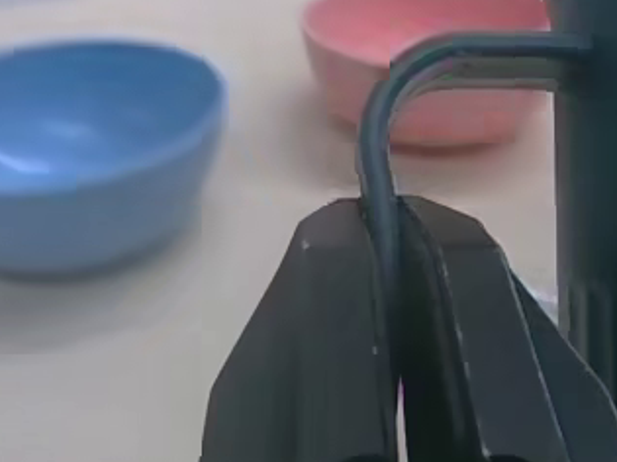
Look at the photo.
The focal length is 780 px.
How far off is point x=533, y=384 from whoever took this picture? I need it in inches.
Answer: About 2.5 inches from the camera.
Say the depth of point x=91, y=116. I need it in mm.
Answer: Looks like 352 millimetres.
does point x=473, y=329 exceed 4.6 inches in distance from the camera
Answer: No.
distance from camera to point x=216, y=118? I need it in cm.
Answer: Roughly 30.5 centimetres from the viewpoint.
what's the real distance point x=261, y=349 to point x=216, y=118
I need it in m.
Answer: About 0.244 metres apart.
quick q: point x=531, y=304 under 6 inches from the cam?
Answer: Yes.
